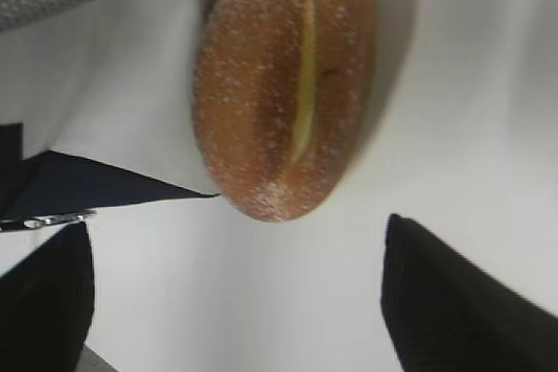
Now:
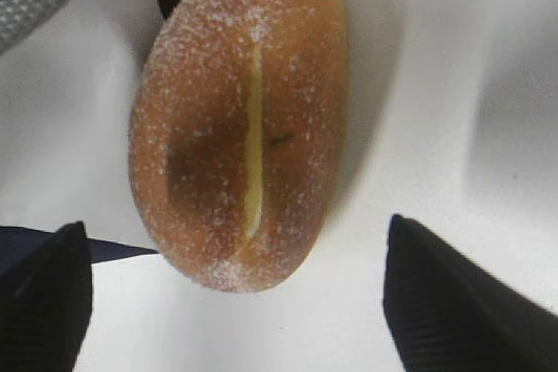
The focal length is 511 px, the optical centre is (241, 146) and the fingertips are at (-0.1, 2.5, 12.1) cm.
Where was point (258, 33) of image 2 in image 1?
out of view
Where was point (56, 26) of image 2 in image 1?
out of view
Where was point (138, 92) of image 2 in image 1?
[205, 36]
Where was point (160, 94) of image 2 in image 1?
[228, 35]
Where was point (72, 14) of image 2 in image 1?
out of view
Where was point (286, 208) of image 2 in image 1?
[331, 130]
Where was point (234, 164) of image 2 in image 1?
[288, 95]
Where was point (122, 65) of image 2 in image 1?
[190, 14]
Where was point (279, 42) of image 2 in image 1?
out of view
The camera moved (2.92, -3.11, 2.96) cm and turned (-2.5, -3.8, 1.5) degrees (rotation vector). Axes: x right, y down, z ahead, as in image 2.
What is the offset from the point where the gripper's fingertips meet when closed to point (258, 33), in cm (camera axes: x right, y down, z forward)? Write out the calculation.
Match in image 1: out of view, so can't triangulate
Estimated depth ≈ 14.1 cm
Right of the camera = (x − centre x) × depth / focal length = (258 − 241) × 14.1 / 511 = 0.5 cm
Down from the camera = (y − centre y) × depth / focal length = (33 − 146) × 14.1 / 511 = -3.1 cm
Offset = (right, down, depth) − fingertips = (0.5, -3.1, 14.1) − (-0.1, 2.5, 12.1) = (0.6, -5.6, 2.0) cm
Between the fingers? no
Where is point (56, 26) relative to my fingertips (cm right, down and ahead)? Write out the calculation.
Match in image 1: out of view, so can't triangulate
Estimated depth ≈ 14.8 cm
Right of the camera = (x − centre x) × depth / focal length = (56 − 241) × 14.8 / 511 = -5.4 cm
Down from the camera = (y − centre y) × depth / focal length = (26 − 146) × 14.8 / 511 = -3.5 cm
Offset = (right, down, depth) − fingertips = (-5.4, -3.5, 14.8) − (-0.1, 2.5, 12.1) = (-5.3, -6.0, 2.7) cm
Between the fingers? no
